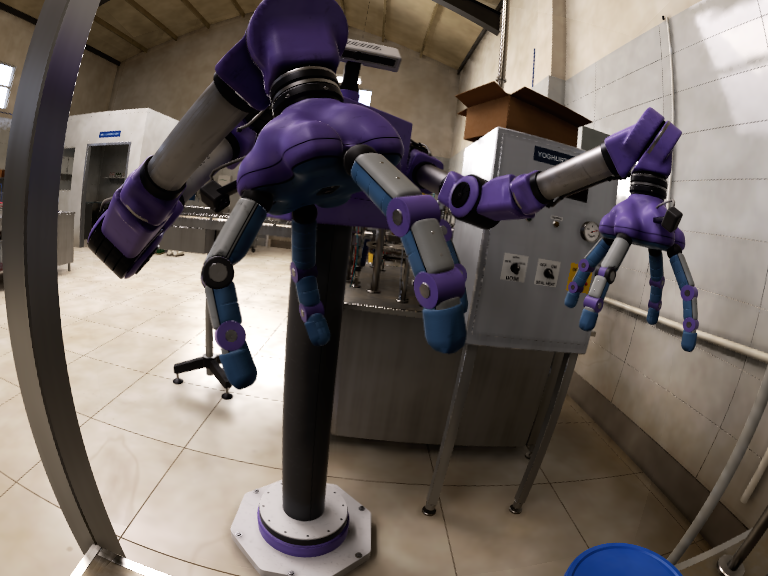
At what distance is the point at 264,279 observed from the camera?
17.566ft

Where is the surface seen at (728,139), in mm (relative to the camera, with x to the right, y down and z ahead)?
(1772, -764, 1208)

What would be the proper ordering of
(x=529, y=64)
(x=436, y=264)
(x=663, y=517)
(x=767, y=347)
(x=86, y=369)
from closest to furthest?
(x=436, y=264), (x=767, y=347), (x=663, y=517), (x=86, y=369), (x=529, y=64)

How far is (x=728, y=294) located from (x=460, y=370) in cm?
143.1

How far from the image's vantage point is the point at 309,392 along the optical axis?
0.963 m

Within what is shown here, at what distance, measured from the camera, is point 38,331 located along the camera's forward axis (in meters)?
0.209

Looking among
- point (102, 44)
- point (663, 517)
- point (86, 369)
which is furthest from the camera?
point (102, 44)

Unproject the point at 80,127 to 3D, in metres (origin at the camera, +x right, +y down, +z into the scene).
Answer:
(-6.231, -3.295, 5.306)

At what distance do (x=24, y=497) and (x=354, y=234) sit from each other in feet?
6.563

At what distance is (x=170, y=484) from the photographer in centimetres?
121.4

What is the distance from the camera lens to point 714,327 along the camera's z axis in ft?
4.334

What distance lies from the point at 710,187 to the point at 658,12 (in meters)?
1.400

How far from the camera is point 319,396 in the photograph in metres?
0.977

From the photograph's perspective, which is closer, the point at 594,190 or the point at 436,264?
the point at 436,264

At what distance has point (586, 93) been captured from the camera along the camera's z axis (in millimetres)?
2671

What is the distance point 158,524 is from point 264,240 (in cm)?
873.9

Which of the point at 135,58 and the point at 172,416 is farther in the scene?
the point at 135,58

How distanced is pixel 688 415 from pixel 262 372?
103.71 inches

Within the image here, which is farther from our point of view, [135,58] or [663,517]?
[135,58]

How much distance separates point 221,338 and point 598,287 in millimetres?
420

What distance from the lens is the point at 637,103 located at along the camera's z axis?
1.975 m

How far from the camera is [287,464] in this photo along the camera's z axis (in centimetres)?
102.9

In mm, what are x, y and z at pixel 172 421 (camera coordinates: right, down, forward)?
(-1111, 701, 1644)
